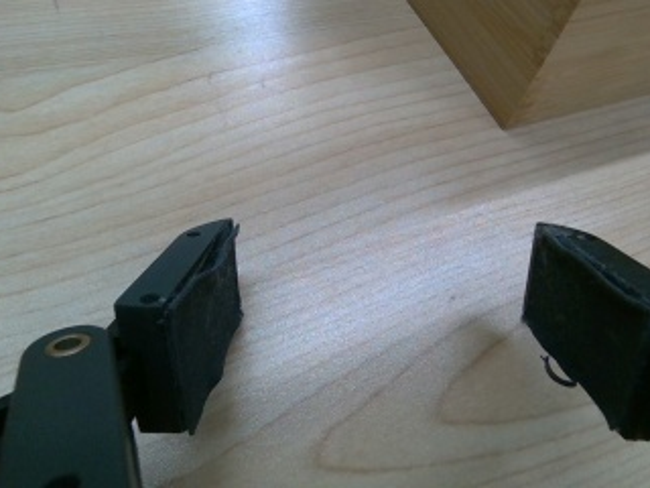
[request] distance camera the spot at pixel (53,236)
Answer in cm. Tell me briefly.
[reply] Around 11.3 cm.
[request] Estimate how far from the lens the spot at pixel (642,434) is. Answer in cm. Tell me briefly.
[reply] About 6.6 cm.
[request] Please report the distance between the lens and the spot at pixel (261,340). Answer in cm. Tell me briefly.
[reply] Close to 10.4 cm.
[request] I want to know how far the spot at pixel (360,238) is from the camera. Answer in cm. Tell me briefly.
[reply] Approximately 11.9 cm.
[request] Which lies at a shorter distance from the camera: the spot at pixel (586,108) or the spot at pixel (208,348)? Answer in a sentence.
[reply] The spot at pixel (208,348) is closest.
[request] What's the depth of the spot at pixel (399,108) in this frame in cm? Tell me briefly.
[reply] Roughly 14.3 cm from the viewpoint.
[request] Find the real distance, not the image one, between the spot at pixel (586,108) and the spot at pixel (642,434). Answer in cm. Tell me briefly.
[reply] Best guess: 11.8 cm.
